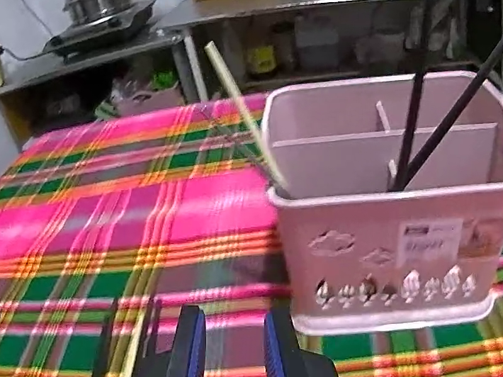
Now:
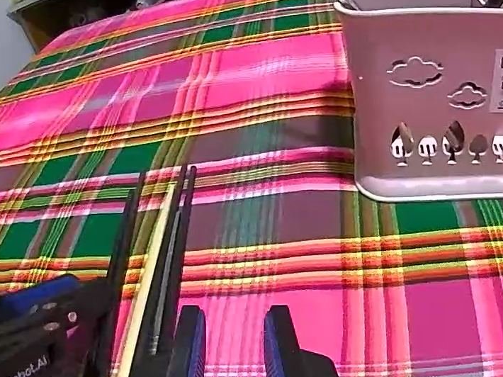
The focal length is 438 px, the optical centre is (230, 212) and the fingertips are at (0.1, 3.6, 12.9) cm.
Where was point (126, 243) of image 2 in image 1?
[103, 362]
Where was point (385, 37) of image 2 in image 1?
[307, 220]
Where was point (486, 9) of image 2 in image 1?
[390, 194]
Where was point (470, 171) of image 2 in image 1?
[385, 309]
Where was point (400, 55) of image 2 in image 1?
[320, 231]
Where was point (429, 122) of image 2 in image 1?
[347, 277]
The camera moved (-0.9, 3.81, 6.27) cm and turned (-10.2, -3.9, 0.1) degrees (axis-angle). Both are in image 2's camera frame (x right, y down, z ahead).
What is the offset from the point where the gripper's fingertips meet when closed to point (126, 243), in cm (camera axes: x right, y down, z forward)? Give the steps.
Same point in image 1: (103, 362)
Lens distortion: too large to triangulate
Estimated depth ≈ 26.8 cm
Right of the camera = (x − centre x) × depth ÷ focal length = (126 − 230) × 26.8 ÷ 438 = -6.4 cm
Down from the camera = (y − centre y) × depth ÷ focal length = (243 − 212) × 26.8 ÷ 438 = 1.9 cm
From the fingertips = (right, down, depth) − fingertips = (-6.4, 1.9, 26.8) − (0.1, 3.6, 12.9) = (-6.5, -1.7, 13.9) cm
Would the fingertips close on that exact spot? no
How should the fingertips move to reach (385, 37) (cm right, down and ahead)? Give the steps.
Same point in image 1: (307, 220)
Lens distortion: too large to triangulate
Estimated depth ≈ 17.0 cm
Right of the camera ≈ 6.7 cm
Down from the camera ≈ -7.6 cm
From the fingertips = (right, down, depth) − fingertips = (6.7, -7.6, 17.0) − (0.1, 3.6, 12.9) = (6.6, -11.2, 4.1) cm
Would the fingertips close on that exact spot? no
